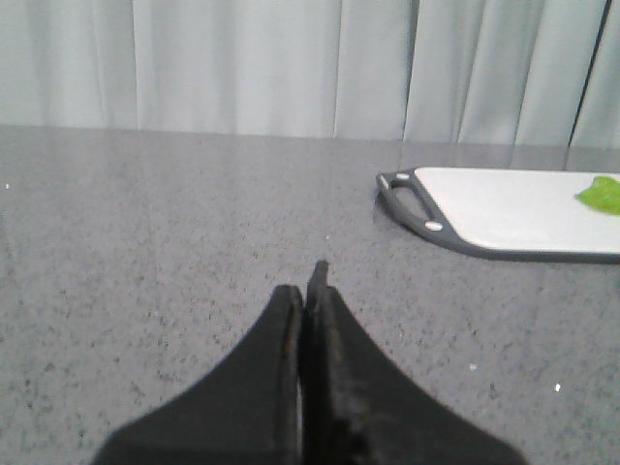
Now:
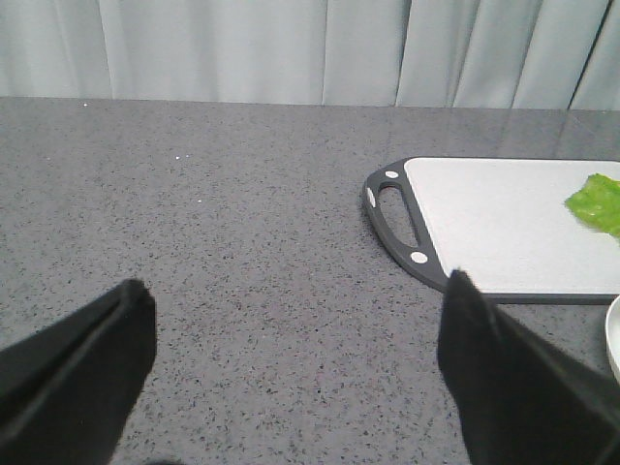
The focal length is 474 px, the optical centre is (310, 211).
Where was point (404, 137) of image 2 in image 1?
[413, 158]
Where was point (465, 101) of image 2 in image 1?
[469, 137]
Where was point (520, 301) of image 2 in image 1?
[539, 259]
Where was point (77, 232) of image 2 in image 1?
[98, 207]
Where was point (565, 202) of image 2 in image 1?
[575, 196]
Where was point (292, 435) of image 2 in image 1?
hidden
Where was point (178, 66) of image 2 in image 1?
[201, 100]
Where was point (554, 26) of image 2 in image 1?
[547, 66]
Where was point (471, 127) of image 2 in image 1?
[477, 153]
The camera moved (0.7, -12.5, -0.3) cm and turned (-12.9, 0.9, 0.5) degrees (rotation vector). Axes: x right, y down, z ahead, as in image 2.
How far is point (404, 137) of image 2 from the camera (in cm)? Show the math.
In image 1: (413, 158)
Lens distortion: small
Without the rotation = (413, 158) rotated by (12.9, -0.9, -0.5) degrees = (409, 45)
Disparity in y = 45 - 137 = -92 px
Pixels from centre = 45 - 211 = -166 px
Depth = (focal length * move down - pixels from centre * move ahead) / disparity = (474 * (-12.5) - (-166) * (-0.3)) / (-92) = (-5925 - 49.8) / (-92) = -5974.8 / (-92) = 64.9 cm
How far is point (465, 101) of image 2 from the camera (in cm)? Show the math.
In image 1: (469, 137)
Lens distortion: small
Without the rotation = (469, 137) rotated by (12.9, -0.9, -0.5) degrees = (469, 21)
Disparity in y = 21 - 101 = -80 px
Pixels from centre = 21 - 211 = -190 px
Depth = (focal length * move down - pixels from centre * move ahead) / disparity = (474 * (-12.5) - (-190) * (-0.3)) / (-80) = (-5925 - 57) / (-80) = -5982 / (-80) = 74.8 cm
